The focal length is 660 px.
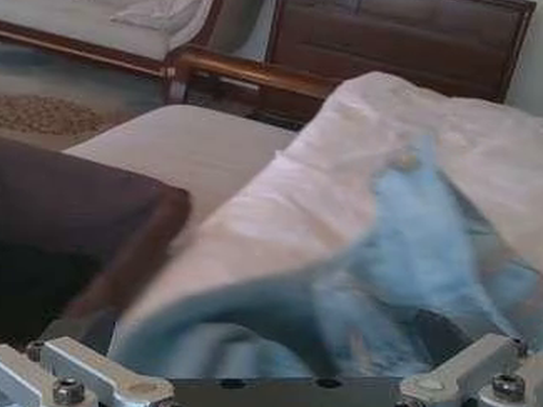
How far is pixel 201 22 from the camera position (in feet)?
9.97

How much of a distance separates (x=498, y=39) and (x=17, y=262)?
280.0 cm

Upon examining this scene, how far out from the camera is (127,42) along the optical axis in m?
3.15

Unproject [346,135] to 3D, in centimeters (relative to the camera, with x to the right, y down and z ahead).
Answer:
(12.3, -11.3, 109.6)

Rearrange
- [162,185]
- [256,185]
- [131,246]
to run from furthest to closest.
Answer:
[256,185] > [162,185] > [131,246]

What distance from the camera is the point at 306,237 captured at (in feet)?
2.20

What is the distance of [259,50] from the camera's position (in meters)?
3.68

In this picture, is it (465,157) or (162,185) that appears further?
(465,157)

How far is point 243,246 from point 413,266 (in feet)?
0.66

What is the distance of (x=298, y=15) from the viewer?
3.19 metres

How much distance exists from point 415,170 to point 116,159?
936 mm

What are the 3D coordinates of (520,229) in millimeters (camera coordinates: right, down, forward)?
(296, 30, 805)

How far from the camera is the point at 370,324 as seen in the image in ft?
1.38

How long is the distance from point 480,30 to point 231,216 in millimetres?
2671

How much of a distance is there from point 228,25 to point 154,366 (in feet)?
9.89

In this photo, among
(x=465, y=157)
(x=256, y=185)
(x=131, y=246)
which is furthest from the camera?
(x=465, y=157)

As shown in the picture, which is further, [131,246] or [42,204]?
[42,204]

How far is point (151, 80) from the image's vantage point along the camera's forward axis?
3.76 metres

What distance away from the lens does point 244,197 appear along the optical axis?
74.9cm

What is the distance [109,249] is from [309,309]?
28.9cm

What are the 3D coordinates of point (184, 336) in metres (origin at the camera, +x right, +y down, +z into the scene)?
(-0.048, 0.072, 0.363)

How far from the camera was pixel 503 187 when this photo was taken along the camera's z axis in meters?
1.01

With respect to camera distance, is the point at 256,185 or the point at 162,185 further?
the point at 256,185
